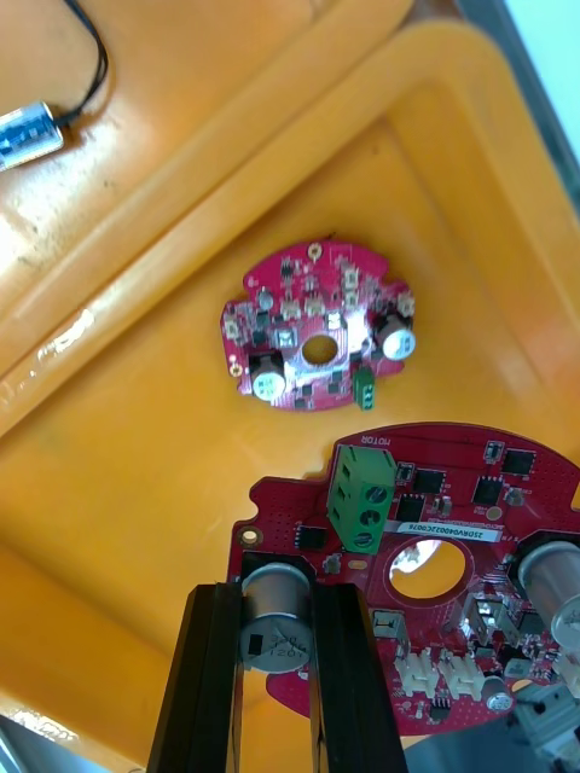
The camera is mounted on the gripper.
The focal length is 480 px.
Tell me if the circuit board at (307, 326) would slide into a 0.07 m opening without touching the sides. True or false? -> False.
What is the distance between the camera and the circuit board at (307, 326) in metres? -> 0.224
